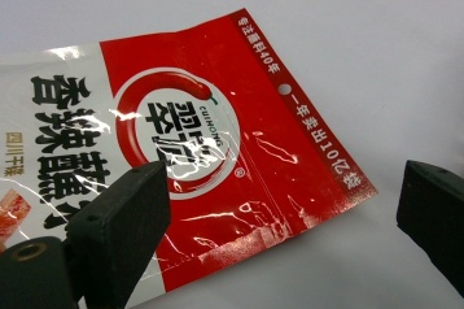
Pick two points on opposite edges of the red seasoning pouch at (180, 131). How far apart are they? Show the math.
True size ≈ 14.3 cm
Edge pixels: (22, 199), (295, 83)
Size in the image = √((295 - 22)² + (199 - 83)²) = 297 px
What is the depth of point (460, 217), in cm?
7.0
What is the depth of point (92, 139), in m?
0.141
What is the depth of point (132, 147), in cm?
14.3
